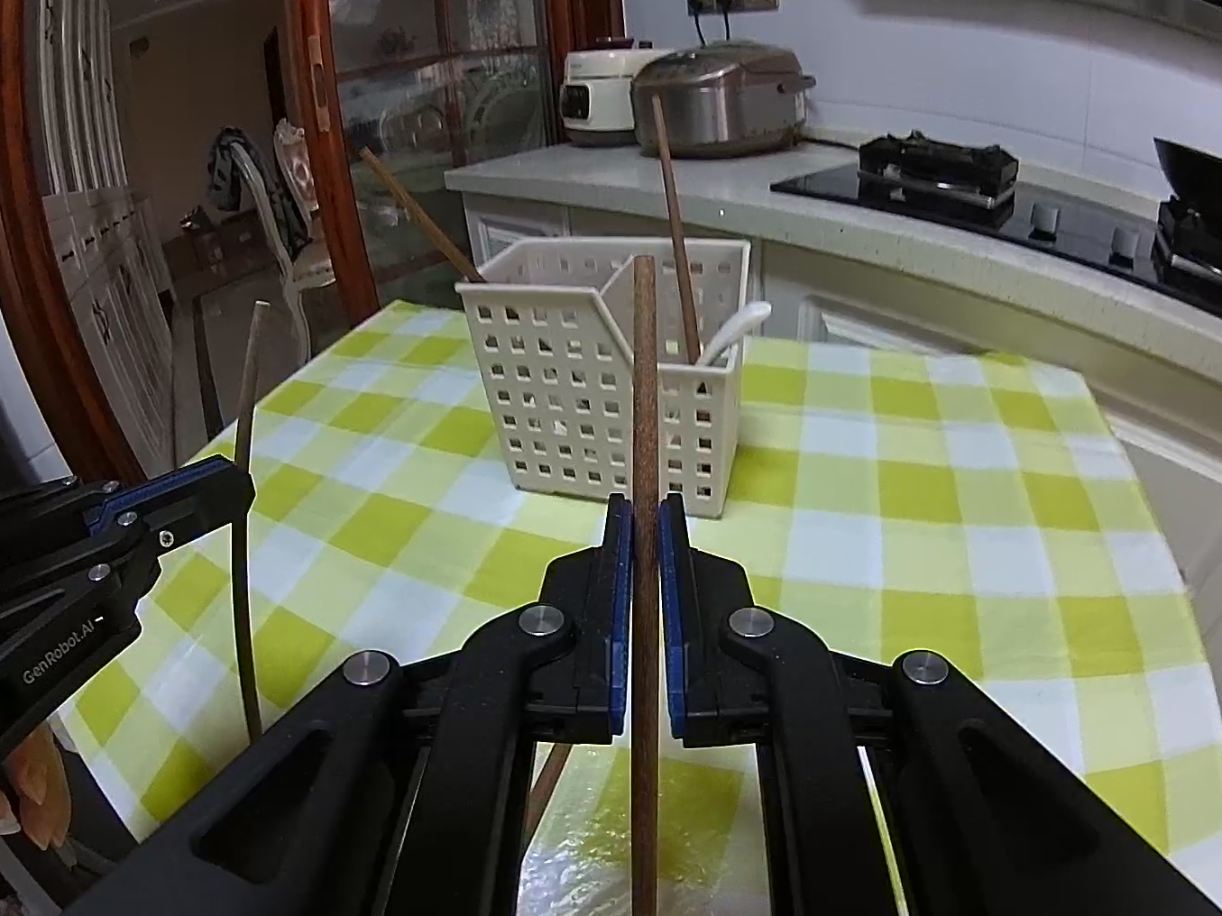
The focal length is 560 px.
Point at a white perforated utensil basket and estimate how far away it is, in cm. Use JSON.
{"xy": [551, 308], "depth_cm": 27.9}
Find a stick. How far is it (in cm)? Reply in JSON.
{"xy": [686, 284], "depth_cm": 32.0}
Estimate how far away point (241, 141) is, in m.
1.624
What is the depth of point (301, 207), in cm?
257.0
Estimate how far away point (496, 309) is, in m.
0.289
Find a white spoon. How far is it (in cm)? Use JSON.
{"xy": [752, 313], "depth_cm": 28.3}
